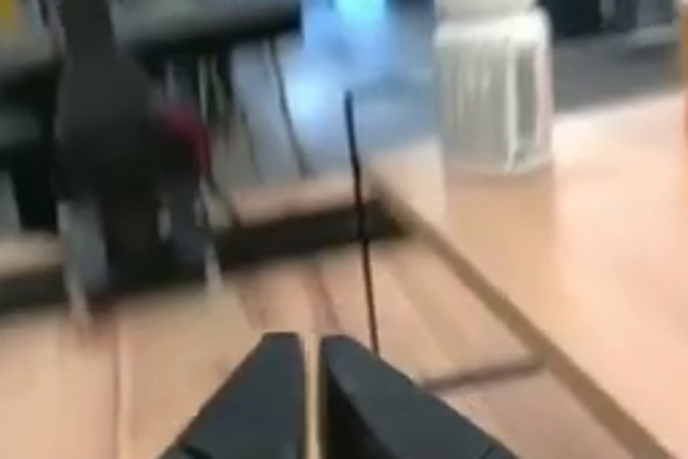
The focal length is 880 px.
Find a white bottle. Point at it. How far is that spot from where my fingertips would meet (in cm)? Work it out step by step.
Where the fingertips would meet: at (317, 364), depth: about 10.9 cm
White bottle: at (495, 31), depth: about 37.1 cm
Ahead = object depth - fingertip depth = 37.1 - 10.9 = 26.2 cm
Right of the fingertips: about 10.1 cm
Down from the fingertips: about -9.7 cm
Distance = sqrt(ahead^2 + right^2 + down^2) = sqrt(26.2^2 + 10.1^2 + (-9.7)^2) = 29.7 cm
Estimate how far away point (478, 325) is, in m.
0.567
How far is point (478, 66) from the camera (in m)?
0.377
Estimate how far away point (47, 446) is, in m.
0.514
